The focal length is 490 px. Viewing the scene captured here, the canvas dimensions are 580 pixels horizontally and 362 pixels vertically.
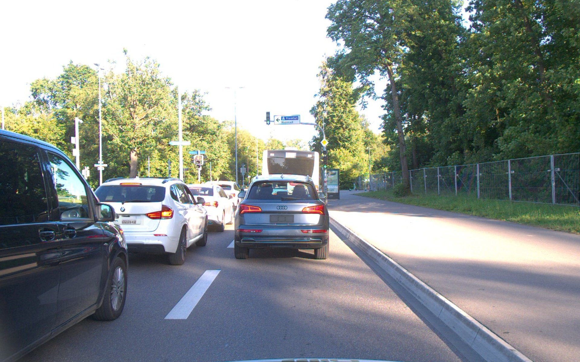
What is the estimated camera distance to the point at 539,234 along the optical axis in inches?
448

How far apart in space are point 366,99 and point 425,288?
109 ft

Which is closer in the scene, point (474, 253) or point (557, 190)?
point (474, 253)

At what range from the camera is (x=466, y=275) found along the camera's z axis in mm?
6903

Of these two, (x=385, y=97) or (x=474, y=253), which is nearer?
(x=474, y=253)

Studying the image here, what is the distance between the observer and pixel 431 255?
28.9 feet

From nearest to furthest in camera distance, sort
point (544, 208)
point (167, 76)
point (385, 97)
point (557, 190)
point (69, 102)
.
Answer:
point (544, 208), point (557, 190), point (385, 97), point (167, 76), point (69, 102)

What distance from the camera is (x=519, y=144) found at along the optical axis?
2261 centimetres

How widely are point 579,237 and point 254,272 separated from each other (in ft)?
23.7

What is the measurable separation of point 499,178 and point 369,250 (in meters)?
16.8

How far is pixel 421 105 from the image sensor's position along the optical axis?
136ft

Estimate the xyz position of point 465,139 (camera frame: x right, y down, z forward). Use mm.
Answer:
(11384, -2438, 32406)

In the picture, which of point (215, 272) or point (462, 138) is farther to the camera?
point (462, 138)

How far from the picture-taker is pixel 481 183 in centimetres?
2513

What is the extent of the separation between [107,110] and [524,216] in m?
58.0

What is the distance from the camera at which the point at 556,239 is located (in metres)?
10.3

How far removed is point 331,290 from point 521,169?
20110mm

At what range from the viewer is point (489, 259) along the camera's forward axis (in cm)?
819

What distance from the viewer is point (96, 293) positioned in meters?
4.76

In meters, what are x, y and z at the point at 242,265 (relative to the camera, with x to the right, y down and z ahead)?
(-0.96, 1.53, 8.89)

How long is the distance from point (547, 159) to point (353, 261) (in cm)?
1561

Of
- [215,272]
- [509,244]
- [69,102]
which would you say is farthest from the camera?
[69,102]

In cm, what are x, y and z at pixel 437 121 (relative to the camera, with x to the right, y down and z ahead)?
(1077, -411, 3681)
